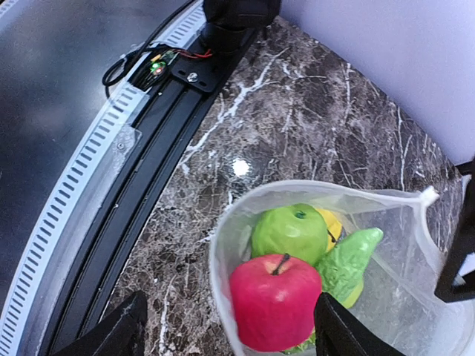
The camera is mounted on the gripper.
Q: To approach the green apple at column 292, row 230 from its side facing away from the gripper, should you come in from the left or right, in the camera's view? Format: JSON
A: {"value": "right"}
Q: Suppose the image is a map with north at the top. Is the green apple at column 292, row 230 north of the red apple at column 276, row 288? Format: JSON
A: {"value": "yes"}
